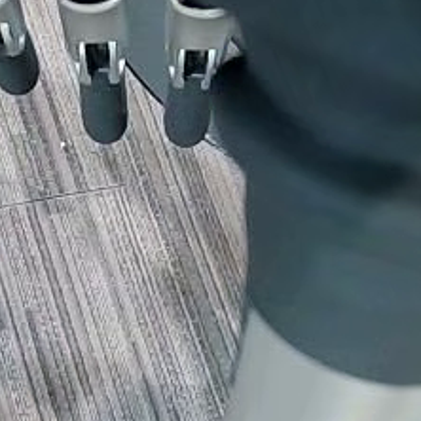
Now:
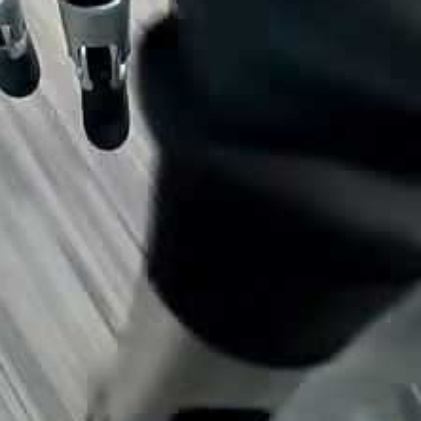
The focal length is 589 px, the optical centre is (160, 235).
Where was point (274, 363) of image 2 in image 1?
on the gripper
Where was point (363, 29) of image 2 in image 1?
on the gripper
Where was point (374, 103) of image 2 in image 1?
on the gripper
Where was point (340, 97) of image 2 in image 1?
on the gripper
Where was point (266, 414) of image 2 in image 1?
on the gripper
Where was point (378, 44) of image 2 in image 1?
on the gripper
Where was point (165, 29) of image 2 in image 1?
on the gripper
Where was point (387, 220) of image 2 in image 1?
on the gripper
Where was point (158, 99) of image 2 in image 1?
on the gripper
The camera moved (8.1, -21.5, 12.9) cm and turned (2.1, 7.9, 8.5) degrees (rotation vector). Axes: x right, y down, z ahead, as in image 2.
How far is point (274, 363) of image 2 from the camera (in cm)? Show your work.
Same point in image 1: it moves with the camera, so can't triangulate
Depth ≈ 10.0 cm
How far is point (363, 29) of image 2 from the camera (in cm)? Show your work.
Same point in image 1: it moves with the camera, so can't triangulate
Depth ≈ 5.8 cm
